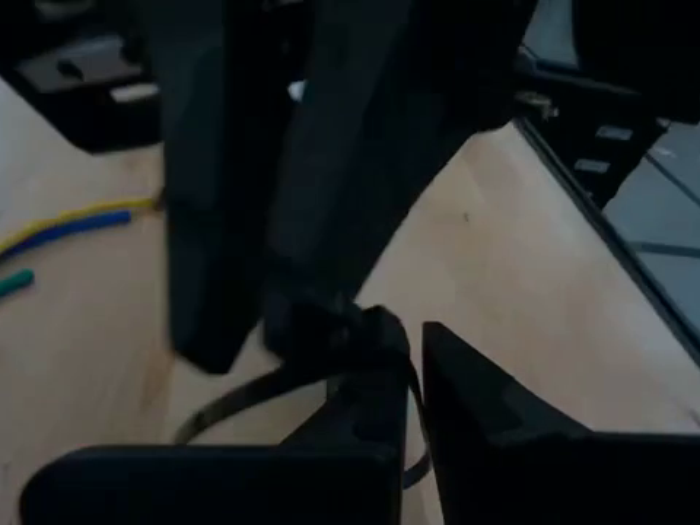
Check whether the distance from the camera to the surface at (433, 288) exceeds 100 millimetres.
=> Yep.
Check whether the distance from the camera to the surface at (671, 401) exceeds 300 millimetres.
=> Nope.
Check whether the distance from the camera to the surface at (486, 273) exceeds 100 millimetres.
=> Yep.
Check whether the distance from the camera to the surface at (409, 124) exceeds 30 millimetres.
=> Yep.
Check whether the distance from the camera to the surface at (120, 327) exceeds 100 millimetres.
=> Yep.
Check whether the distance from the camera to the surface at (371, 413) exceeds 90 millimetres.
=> Nope.
